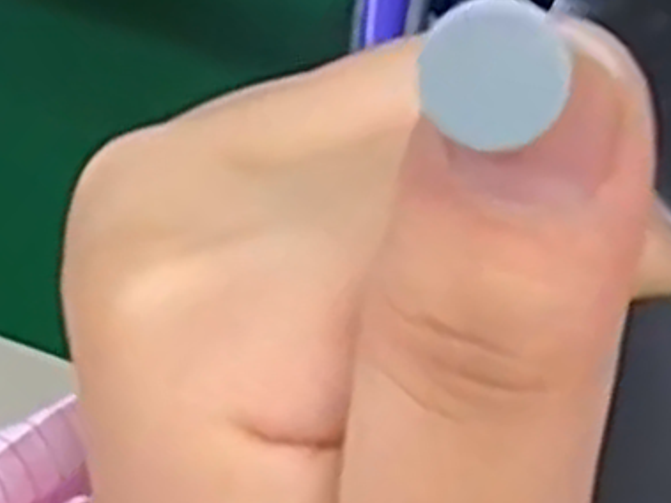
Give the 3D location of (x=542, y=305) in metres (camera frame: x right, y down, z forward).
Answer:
(0.015, 0.004, 0.096)

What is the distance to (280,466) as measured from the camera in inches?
4.31

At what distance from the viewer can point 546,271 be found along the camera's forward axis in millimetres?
95

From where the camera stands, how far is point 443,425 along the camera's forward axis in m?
0.10

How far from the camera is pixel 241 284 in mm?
111

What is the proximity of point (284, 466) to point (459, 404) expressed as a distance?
19 millimetres

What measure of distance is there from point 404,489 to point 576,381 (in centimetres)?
1.6

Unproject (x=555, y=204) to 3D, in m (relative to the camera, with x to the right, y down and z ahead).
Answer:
(0.015, -0.003, 0.094)

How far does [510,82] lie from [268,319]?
0.03 meters

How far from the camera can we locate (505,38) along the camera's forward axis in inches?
3.45

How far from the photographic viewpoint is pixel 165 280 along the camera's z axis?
0.367 feet

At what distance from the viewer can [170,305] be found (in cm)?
11.1

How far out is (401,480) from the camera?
0.10 m

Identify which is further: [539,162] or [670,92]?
[670,92]

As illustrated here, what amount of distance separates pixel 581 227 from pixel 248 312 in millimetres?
30

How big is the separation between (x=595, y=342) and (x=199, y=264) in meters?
0.03

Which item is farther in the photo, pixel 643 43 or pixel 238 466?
pixel 643 43

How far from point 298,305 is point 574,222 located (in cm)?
2.6

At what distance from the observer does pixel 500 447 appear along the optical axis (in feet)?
0.33

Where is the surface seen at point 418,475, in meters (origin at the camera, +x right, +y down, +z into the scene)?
(0.006, 0.017, 0.102)
